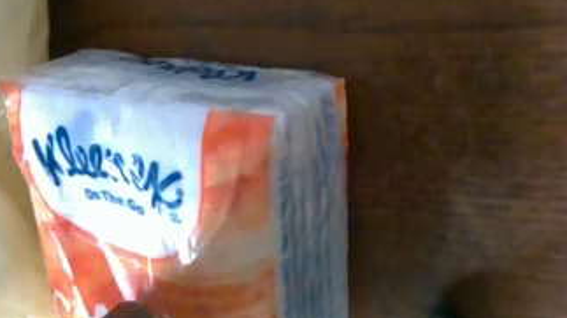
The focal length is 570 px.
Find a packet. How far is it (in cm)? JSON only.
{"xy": [179, 157], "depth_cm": 7.3}
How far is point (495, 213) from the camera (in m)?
0.085
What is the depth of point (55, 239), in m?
0.092
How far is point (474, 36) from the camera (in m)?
0.078
